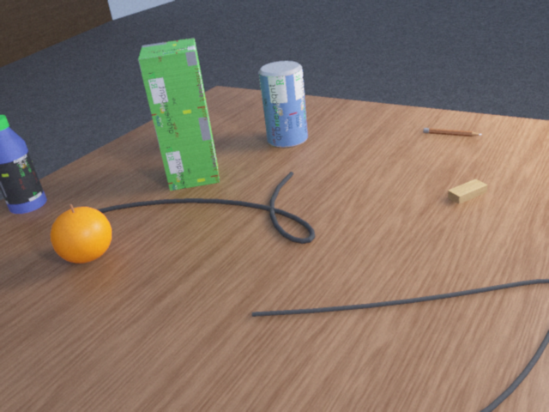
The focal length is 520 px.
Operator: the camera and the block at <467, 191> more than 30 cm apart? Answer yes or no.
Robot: yes
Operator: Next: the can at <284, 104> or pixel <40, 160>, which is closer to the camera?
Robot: the can at <284, 104>
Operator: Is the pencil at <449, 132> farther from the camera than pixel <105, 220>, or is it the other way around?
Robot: the pencil at <449, 132>
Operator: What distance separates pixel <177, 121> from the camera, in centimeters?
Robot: 70.0 cm
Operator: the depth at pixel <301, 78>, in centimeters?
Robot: 79.0 cm
